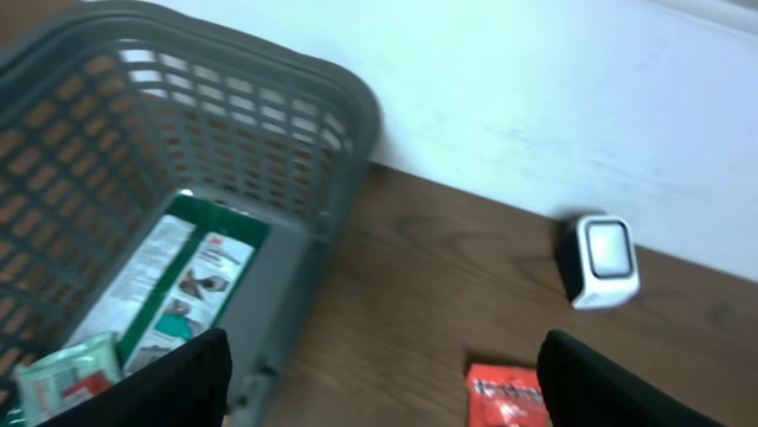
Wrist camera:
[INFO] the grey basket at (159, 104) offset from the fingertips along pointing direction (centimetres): 37
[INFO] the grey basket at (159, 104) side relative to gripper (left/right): left
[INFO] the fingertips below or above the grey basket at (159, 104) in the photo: below
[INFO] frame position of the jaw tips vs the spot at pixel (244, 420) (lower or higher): higher
